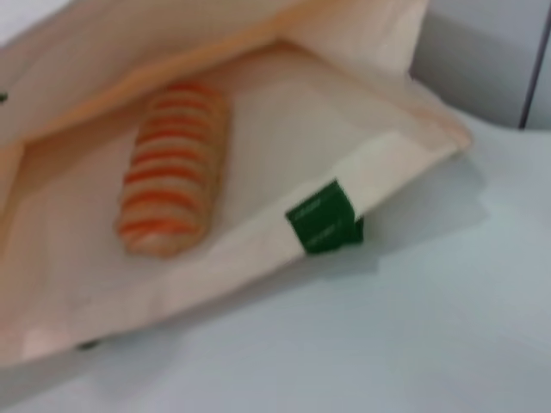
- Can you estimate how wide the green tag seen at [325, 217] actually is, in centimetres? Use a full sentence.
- The real width of the green tag seen at [325, 217] is roughly 3.7 centimetres.
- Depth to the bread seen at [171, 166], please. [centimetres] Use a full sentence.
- In camera coordinates, the bread seen at [171, 166] has a depth of 34.2 centimetres.
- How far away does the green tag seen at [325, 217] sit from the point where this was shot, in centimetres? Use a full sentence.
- Seen from the camera, the green tag seen at [325, 217] lies at a depth of 31.0 centimetres.
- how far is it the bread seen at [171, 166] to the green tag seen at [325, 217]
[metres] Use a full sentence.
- The distance separating the bread seen at [171, 166] and the green tag seen at [325, 217] is roughly 0.108 metres.
